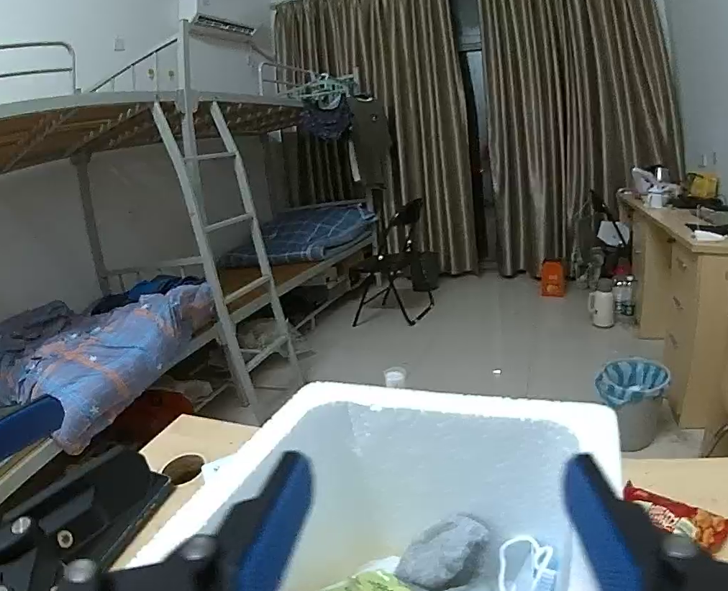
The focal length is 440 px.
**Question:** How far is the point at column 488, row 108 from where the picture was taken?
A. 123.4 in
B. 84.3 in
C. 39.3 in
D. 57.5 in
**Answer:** A

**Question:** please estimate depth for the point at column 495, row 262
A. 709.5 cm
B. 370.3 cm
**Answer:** B

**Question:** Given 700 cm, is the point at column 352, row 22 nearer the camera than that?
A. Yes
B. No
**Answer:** A

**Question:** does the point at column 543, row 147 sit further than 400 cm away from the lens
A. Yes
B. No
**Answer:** B

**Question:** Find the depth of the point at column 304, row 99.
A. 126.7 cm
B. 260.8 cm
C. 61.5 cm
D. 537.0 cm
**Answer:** B

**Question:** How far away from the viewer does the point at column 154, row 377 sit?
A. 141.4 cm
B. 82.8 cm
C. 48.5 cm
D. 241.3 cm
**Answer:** A

